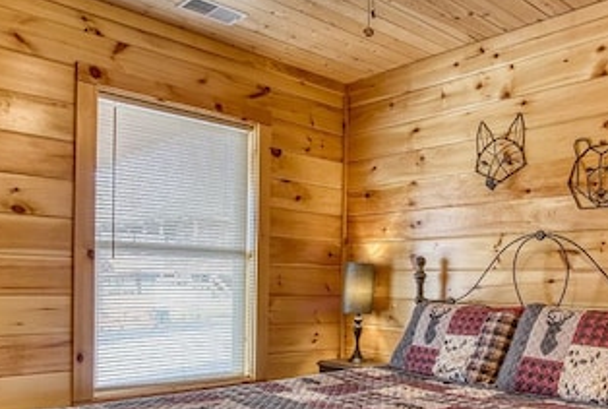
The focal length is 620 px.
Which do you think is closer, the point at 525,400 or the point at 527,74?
the point at 525,400

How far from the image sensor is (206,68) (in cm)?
375

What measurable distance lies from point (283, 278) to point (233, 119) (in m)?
0.98

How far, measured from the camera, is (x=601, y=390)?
214 centimetres

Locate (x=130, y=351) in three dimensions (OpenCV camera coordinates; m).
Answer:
(-0.88, 0.77, 3.36)

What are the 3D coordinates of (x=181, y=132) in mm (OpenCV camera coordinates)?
(-643, -372, 3672)

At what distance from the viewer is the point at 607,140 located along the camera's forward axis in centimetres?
278

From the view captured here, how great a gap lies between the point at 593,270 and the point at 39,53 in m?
2.76

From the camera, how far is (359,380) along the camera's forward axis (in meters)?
2.75

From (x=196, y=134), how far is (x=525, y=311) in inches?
81.5

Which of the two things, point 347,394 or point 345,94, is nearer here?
point 347,394

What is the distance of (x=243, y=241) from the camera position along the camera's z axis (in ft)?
12.5

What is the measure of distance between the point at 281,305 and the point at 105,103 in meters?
1.47

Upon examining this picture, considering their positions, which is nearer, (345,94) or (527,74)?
(527,74)

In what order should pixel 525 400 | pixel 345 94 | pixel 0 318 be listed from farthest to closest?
pixel 345 94 > pixel 0 318 > pixel 525 400

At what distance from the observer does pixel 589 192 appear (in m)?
2.84

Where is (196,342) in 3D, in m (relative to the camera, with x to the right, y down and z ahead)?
(-0.59, 0.78, 3.60)

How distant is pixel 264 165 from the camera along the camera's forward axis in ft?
12.8

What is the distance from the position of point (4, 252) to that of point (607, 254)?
274 cm

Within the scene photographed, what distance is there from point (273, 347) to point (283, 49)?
177cm

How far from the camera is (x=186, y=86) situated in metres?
3.66

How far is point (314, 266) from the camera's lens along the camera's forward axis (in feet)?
13.5

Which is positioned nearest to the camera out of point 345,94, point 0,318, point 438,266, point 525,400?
point 525,400
